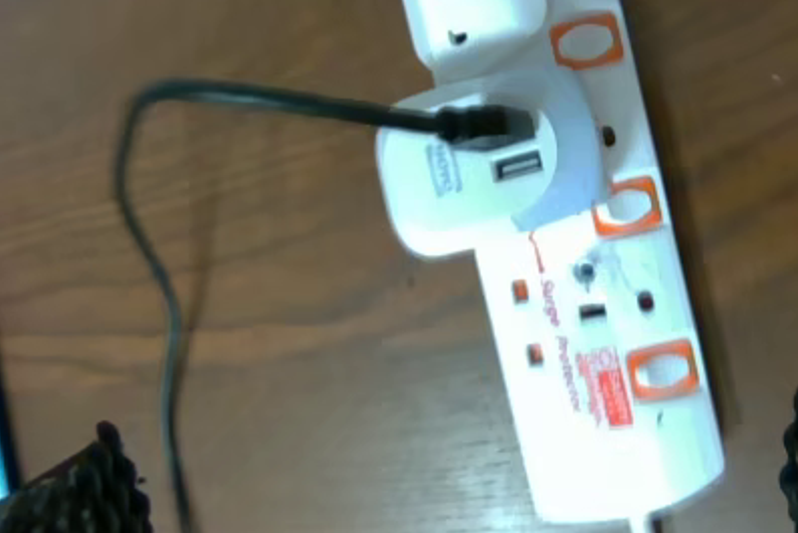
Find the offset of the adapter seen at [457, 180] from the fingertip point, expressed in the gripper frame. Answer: Shift 0.4 centimetres to the right, 0.6 centimetres up and 11.0 centimetres forward.
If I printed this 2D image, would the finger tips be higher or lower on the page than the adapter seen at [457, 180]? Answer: The finger tips are lower in the 2D image.
